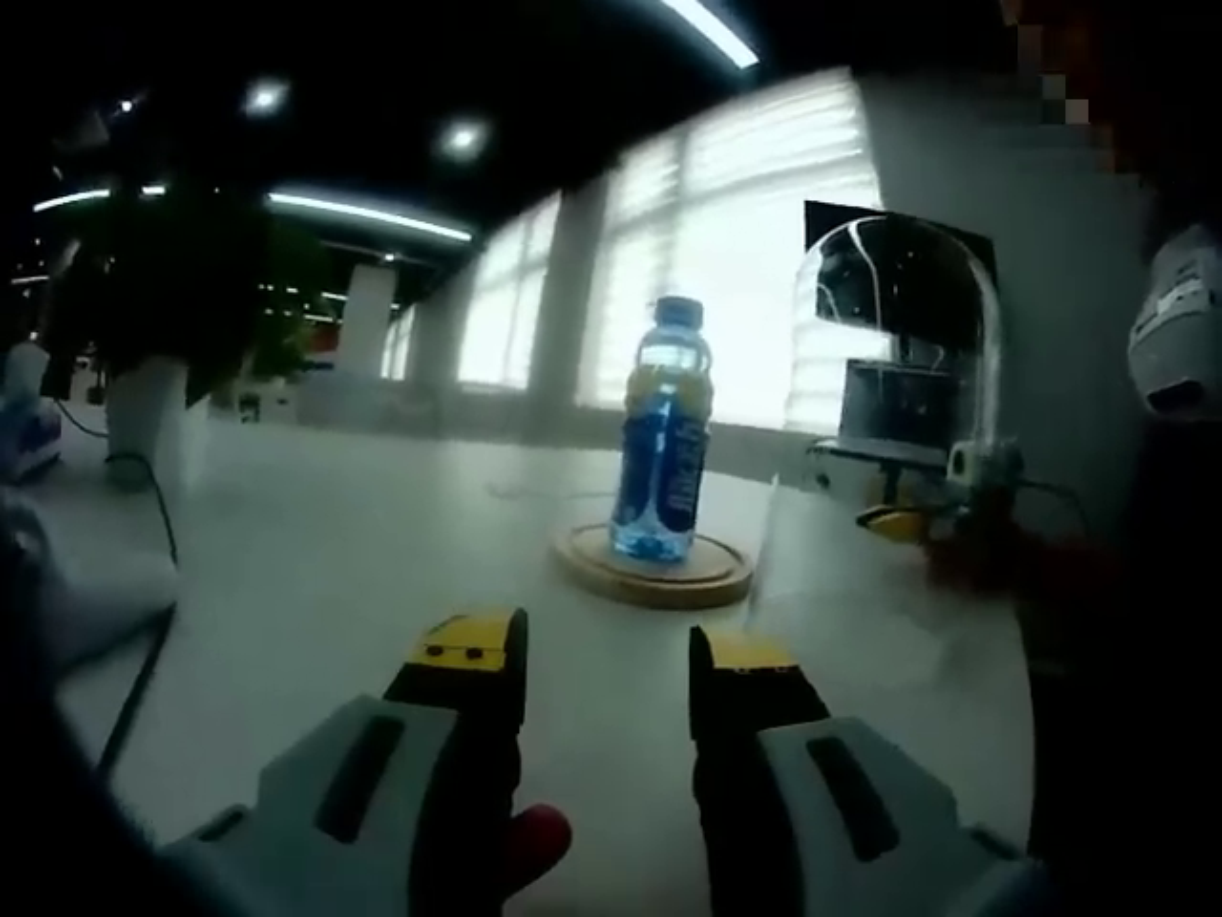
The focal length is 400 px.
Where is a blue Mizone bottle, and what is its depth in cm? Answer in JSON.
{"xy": [669, 400], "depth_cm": 29.8}
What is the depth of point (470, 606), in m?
0.222
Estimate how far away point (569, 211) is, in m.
2.952
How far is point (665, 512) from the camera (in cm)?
30.2
